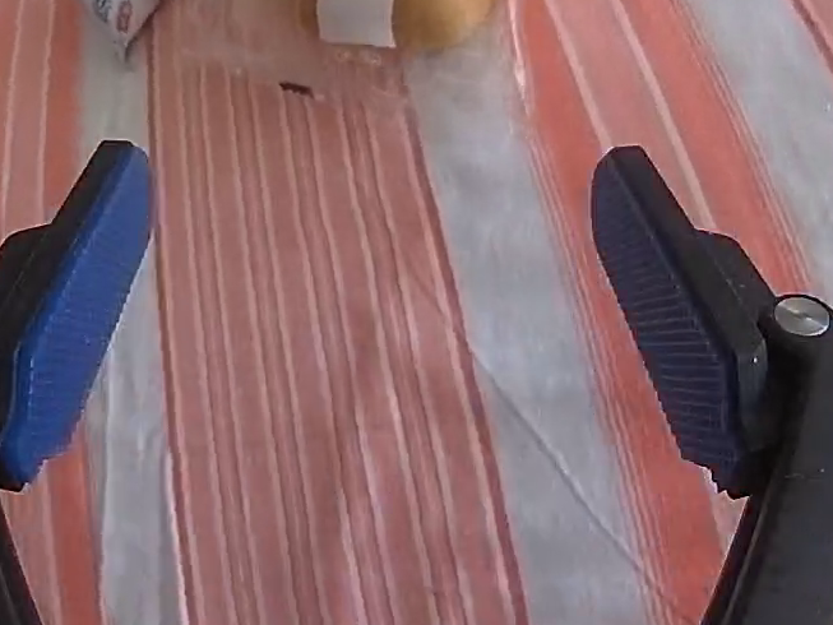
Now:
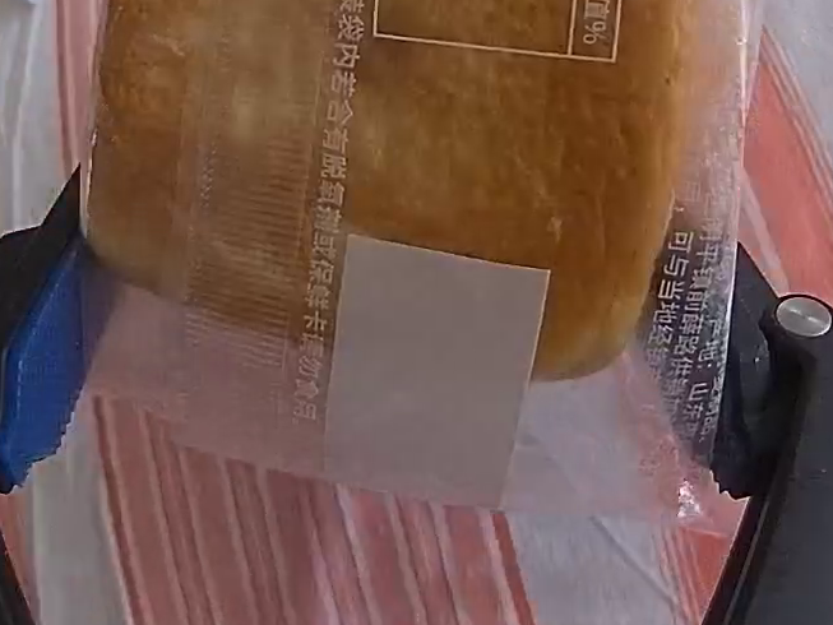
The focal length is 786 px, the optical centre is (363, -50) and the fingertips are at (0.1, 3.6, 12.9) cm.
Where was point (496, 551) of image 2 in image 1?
[491, 516]
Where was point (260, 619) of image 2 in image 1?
[292, 571]
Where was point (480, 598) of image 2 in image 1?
[476, 558]
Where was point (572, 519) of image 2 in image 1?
[554, 490]
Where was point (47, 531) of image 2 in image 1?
[116, 500]
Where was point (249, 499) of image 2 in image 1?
[289, 460]
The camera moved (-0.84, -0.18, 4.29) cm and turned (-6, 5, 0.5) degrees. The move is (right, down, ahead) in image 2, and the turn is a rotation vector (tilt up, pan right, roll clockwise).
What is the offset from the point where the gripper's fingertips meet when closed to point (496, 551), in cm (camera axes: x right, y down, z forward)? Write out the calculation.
In image 1: (491, 516)
Lens distortion: too large to triangulate
Estimated depth ≈ 11.6 cm
Right of the camera ≈ 2.5 cm
Down from the camera ≈ 11.5 cm
From the fingertips = (right, down, depth) - fingertips = (2.5, 11.5, 11.6) - (0.1, 3.6, 12.9) = (2.4, 7.9, -1.3) cm
Is that point where the fingertips would close? no
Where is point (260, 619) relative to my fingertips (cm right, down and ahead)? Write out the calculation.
In image 1: (292, 571)
Lens distortion: too large to triangulate
Estimated depth ≈ 11.8 cm
Right of the camera ≈ -2.1 cm
Down from the camera ≈ 13.9 cm
From the fingertips = (right, down, depth) - fingertips = (-2.1, 13.9, 11.8) - (0.1, 3.6, 12.9) = (-2.2, 10.3, -1.1) cm
Is that point where the fingertips would close? no
